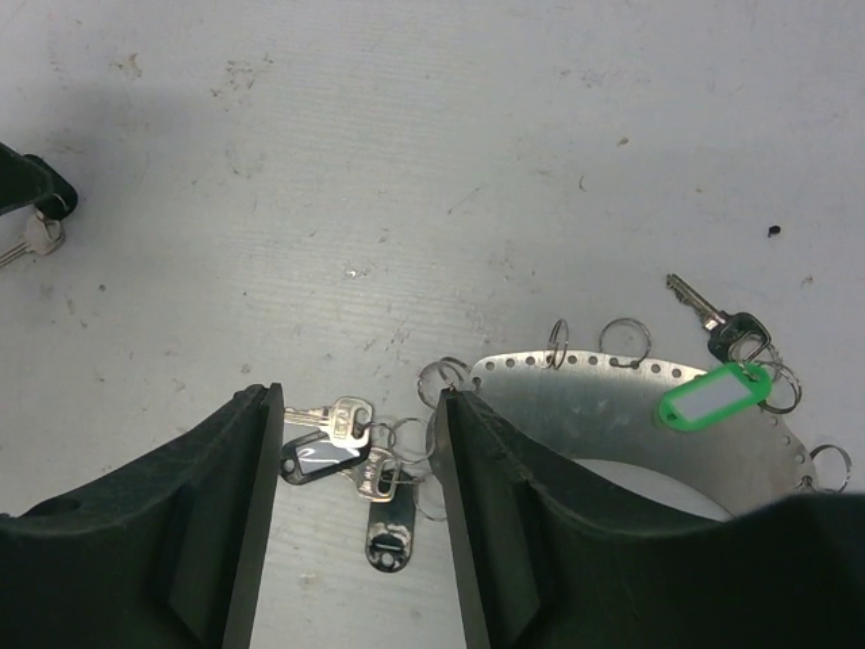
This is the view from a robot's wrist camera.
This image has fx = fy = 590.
Q: Turn the picture upside down. Is the silver key located at 45,235 now to the right or left of the green tag located at 733,386?
A: right
Q: Would choosing the silver key located at 45,235 be an error if the request was for whichever of the silver key located at 45,235 and the green tag located at 733,386 is further left in the image?
A: no
Q: If someone wants the gripper to touch the tiny metal key located at 737,327, which way, left or right, should they move it in the camera's view?
A: right
Q: If the gripper is at the image centre, which way, left or right, must it move in the image to reach the tiny metal key located at 737,327?
A: right
